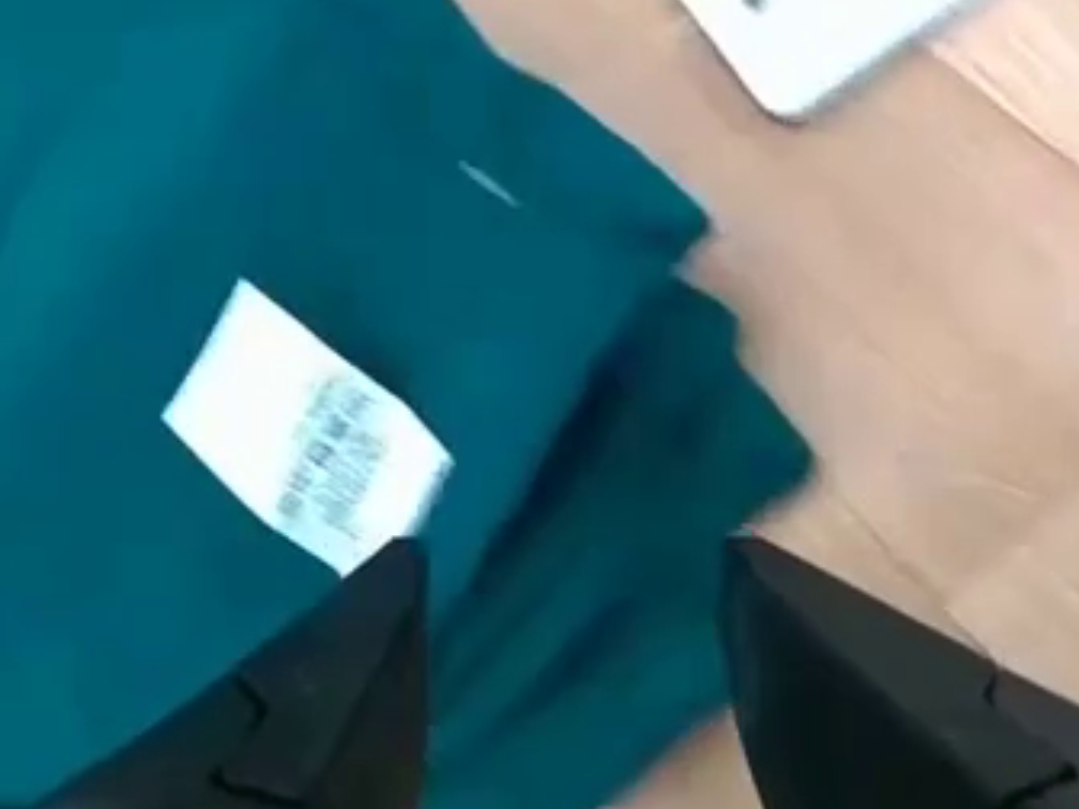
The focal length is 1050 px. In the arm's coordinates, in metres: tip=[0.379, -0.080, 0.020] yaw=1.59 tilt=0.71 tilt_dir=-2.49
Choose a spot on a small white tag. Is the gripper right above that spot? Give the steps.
Small white tag: at (325, 457)
Going straight down, the gripper lands at: (678, 593)
Gap right in the picture ≈ -0.053 m
Gap up in the picture ≈ 0.021 m
Picture right, in the arm's axes = (cos(yaw), sin(yaw)) = (cos(1.59), sin(1.59)) = (-0.019, 1.000)
Picture up, in the arm's axes = (-sin(yaw), cos(yaw)) = (-1.000, -0.019)
Move = gap right × picture right + gap up × picture up = -0.053 × (-0.019, 1.000) + 0.021 × (-1.000, -0.019) = (-0.020, -0.053) m
Target = tip + move = (0.379, -0.080) + (-0.020, -0.053) = (0.359, -0.133) m
Length of the move = √((-0.020)² + (-0.053)²) = 0.057 m
Lined up (within 0.02 m)? 0.057 ≥ 0.02, so no
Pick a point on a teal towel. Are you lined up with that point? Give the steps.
Teal towel: at (78, 88)
Going straight down, the gripper lands at: (678, 593)
Gap right in the picture ≈ -0.109 m
Gap up in the picture ≈ 0.094 m
Picture right, in the arm's axes = (cos(yaw), sin(yaw)) = (cos(1.59), sin(1.59)) = (-0.019, 1.000)
Picture up, in the arm's axes = (-sin(yaw), cos(yaw)) = (-1.000, -0.019)
Move = gap right × picture right + gap up × picture up = -0.109 × (-0.019, 1.000) + 0.094 × (-1.000, -0.019) = (-0.092, -0.111) m
Target = tip + move = (0.379, -0.080) + (-0.092, -0.111) = (0.287, -0.191) m
Length of the move = √((-0.092)² + (-0.111)²) = 0.144 m
Lined up (within 0.02 m)? 0.144 ≥ 0.02, so no
